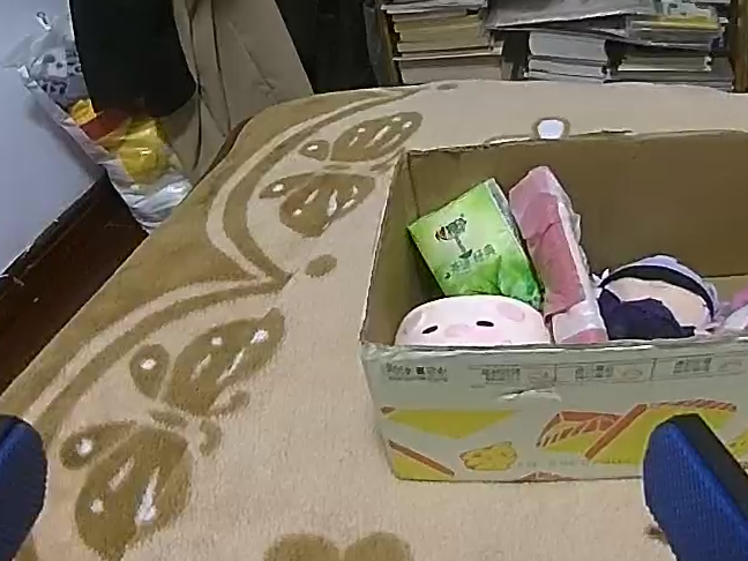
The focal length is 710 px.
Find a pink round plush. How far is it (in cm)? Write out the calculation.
Location: (471, 323)
Edge pixels: (401, 321), (545, 321)
Size in the image = 545 - 401 = 144 px
True size ≈ 6.8 cm
Depth = focal length * true size / size in the image = 710 * 6.8 / 144 = 33.5 cm
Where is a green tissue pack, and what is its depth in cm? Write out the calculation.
Location: (471, 248)
Edge pixels: (437, 288), (522, 240)
Size in the image = sqrt((522 - 437)^2 + (288 - 240)^2) = 98 px
True size ≈ 5.4 cm
Depth = focal length * true size / size in the image = 710 * 5.4 / 98 = 39.1 cm
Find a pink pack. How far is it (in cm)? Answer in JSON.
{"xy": [558, 248], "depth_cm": 33.9}
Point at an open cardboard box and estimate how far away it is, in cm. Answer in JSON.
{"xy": [633, 408], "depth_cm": 28.5}
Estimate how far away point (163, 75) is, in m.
1.230
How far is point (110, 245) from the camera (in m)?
1.482
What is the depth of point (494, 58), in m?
1.281
